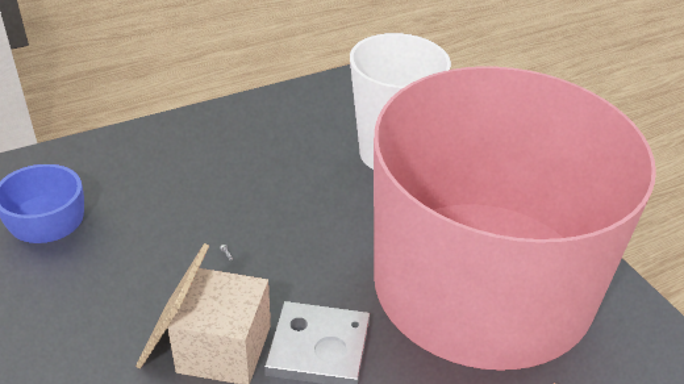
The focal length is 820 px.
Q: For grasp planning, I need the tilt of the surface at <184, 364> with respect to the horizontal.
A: about 90°
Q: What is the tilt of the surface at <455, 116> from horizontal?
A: about 87°
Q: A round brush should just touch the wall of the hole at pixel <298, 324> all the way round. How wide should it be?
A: about 1.3 centimetres
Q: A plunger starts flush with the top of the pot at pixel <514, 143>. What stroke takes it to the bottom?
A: about 14.0 centimetres
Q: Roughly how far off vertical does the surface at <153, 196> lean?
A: about 90°
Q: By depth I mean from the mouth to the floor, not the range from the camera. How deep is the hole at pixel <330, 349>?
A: about 0.4 centimetres
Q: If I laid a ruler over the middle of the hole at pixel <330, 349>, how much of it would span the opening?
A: about 2.4 centimetres
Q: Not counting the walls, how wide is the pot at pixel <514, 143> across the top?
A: about 19.6 centimetres
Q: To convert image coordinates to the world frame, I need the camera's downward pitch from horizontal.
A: about 41°
